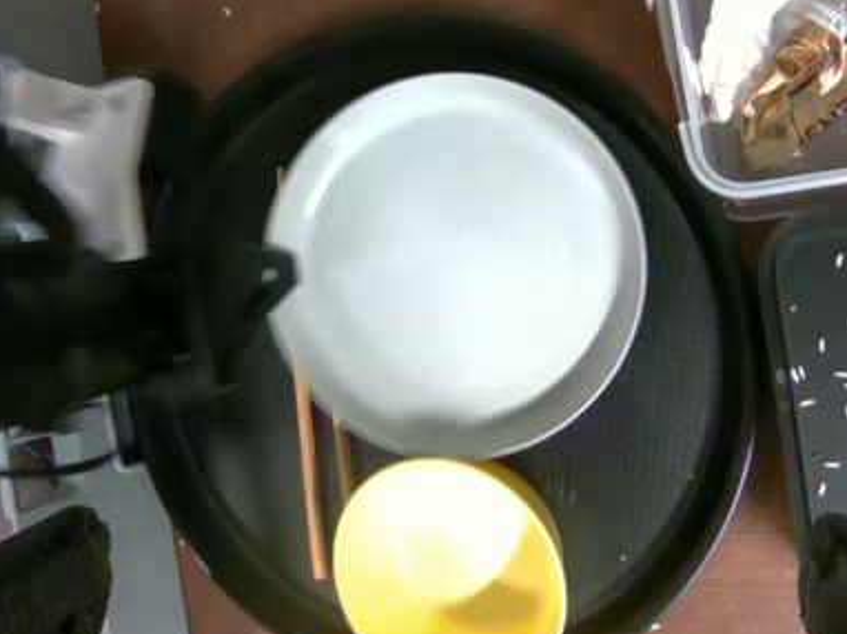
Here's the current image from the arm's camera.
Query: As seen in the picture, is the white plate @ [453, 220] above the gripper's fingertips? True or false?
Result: true
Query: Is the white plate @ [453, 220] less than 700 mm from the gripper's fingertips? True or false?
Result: true
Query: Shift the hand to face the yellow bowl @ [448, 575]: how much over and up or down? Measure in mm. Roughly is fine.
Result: left by 2 mm, down by 236 mm
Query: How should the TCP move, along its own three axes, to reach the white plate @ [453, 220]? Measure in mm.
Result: left by 1 mm, down by 57 mm, forward by 292 mm
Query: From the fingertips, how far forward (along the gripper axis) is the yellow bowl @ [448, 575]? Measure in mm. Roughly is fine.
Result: approx. 219 mm
